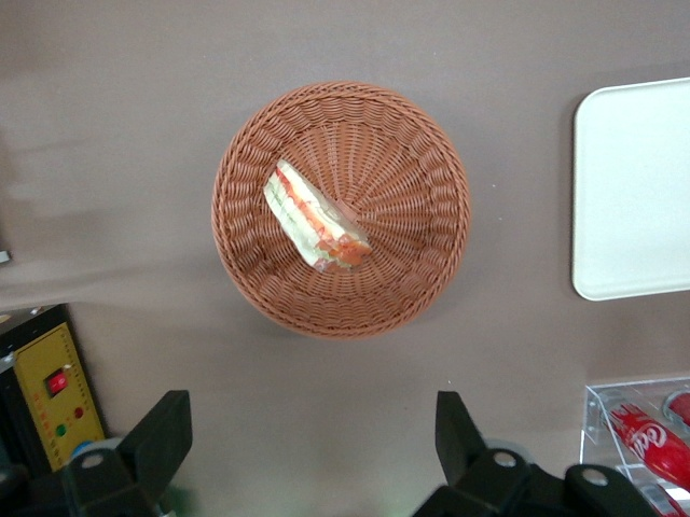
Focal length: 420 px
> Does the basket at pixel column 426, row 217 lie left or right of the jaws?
right
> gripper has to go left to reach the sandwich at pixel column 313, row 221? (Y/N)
Y
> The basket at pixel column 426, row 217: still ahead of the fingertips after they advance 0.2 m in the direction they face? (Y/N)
Y
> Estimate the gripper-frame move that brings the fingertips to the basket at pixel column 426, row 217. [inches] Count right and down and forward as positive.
[4.4, -2.0, 14.4]
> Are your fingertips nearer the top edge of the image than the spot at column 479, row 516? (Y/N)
Y
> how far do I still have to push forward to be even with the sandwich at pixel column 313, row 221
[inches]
10.6
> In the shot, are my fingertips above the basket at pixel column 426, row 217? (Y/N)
N
